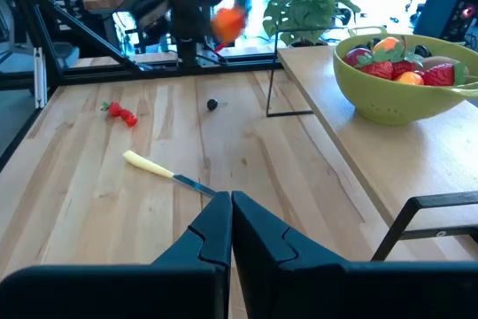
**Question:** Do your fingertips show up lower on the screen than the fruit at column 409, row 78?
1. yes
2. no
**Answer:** 1

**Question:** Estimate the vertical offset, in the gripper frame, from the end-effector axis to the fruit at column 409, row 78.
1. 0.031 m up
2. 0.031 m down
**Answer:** 1

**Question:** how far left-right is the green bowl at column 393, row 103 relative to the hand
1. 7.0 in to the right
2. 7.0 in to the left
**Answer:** 1

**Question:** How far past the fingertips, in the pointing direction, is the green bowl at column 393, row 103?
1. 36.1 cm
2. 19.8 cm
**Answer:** 2

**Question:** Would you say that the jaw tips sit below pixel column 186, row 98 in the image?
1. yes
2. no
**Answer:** 1

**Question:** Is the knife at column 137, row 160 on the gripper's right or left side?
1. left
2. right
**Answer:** 1

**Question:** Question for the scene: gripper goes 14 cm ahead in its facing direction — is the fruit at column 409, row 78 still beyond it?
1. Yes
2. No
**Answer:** 1

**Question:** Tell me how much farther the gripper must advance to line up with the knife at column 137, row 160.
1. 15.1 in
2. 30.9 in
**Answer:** 1

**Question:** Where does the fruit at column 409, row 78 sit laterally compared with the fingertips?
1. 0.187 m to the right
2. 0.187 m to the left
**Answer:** 1

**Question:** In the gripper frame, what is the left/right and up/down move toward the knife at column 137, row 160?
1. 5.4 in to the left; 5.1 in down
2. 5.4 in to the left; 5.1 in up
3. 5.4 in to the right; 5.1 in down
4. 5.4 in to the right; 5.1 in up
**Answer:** 1

